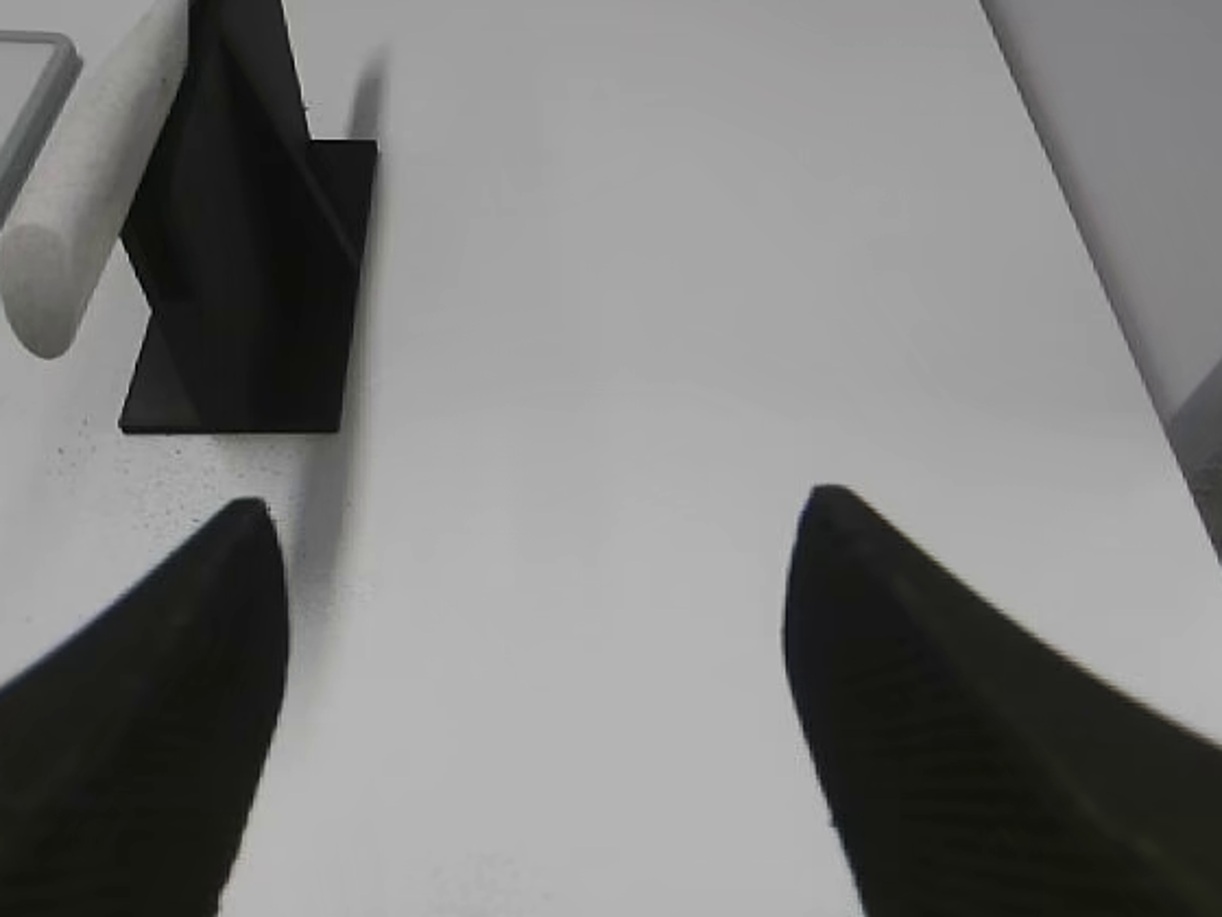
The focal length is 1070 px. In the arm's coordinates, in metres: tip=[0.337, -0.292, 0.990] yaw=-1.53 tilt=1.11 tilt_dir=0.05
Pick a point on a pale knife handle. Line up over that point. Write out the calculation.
Pale knife handle: pixel (77, 195)
Going straight down, the gripper lands: below the image
Offset right in the image ≈ -0.108 m
Offset up in the image ≈ 0.135 m
Image right, in the arm's axes = (cos(yaw), sin(yaw)) = (cos(-1.53), sin(-1.53)) = (0.041, -0.999)
Image up, in the arm's axes = (-sin(yaw), cos(yaw)) = (0.999, 0.041)
Move = offset right * image right + offset up * image up = -0.108 * (0.041, -0.999) + 0.135 * (0.999, 0.041) = (0.130, 0.113) m
New position = tip + move = (0.337, -0.292) + (0.130, 0.113) = (0.467, -0.179) m
Length of the move = sqrt(0.130^2 + 0.113^2) = 0.172 m
Lined up before moving (within 0.02 m)? 0.172 >= 0.02, so no
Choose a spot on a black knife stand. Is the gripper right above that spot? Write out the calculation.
Black knife stand: pixel (247, 219)
Going straight down, the gripper lands: below the image
Offset right in the image ≈ -0.101 m
Offset up in the image ≈ 0.218 m
Image right, in the arm's axes = (cos(yaw), sin(yaw)) = (cos(-1.53), sin(-1.53)) = (0.041, -0.999)
Image up, in the arm's axes = (-sin(yaw), cos(yaw)) = (0.999, 0.041)
Move = offset right * image right + offset up * image up = -0.101 * (0.041, -0.999) + 0.218 * (0.999, 0.041) = (0.214, 0.110) m
New position = tip + move = (0.337, -0.292) + (0.214, 0.110) = (0.551, -0.182) m
Length of the move = sqrt(0.214^2 + 0.110^2) = 0.241 m
Lined up (within 0.02 m)? 0.241 >= 0.02, so no
